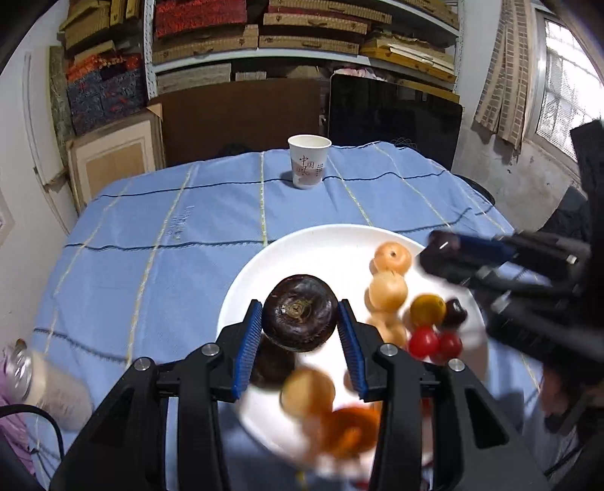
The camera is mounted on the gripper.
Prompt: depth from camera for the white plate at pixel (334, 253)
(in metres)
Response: It's about 0.263 metres away.

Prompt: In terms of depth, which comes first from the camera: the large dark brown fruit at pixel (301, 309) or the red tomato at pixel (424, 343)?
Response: The large dark brown fruit sits closer.

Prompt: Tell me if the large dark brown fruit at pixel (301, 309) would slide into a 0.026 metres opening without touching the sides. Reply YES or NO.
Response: NO

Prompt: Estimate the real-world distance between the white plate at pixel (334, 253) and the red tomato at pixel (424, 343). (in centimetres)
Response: About 14.0 centimetres.

